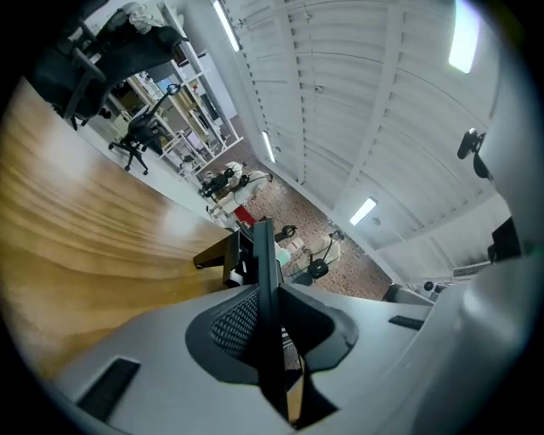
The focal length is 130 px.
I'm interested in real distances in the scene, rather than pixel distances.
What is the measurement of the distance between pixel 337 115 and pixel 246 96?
2388 mm

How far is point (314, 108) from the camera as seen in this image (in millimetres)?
1782

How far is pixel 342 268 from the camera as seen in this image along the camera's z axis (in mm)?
2939

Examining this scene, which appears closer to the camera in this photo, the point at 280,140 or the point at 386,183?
the point at 386,183

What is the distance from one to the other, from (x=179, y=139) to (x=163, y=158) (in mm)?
669

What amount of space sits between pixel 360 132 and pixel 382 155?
1.578 feet

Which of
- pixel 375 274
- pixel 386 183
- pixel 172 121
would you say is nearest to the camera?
pixel 386 183

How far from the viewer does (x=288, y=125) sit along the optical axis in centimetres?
253.0

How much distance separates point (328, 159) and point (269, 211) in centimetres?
214.6

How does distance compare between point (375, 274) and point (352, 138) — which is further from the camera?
point (375, 274)

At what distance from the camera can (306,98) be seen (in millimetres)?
1712

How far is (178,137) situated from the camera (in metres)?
2.08

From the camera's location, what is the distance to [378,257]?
2.78 m

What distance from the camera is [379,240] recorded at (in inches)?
101.39

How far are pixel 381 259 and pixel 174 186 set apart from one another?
5141mm

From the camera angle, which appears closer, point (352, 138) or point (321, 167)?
point (352, 138)

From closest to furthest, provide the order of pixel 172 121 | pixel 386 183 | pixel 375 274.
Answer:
pixel 386 183 < pixel 172 121 < pixel 375 274

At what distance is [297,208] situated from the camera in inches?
146.97

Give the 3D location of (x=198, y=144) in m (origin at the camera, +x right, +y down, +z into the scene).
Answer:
(-1.581, -1.508, 2.331)

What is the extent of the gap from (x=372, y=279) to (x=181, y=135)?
5.68 meters

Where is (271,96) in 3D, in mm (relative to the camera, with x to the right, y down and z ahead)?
(-15, -2536, 2183)

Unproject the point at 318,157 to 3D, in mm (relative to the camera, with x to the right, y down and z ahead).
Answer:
(1013, -1250, 2606)

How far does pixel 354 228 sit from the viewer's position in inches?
125.25
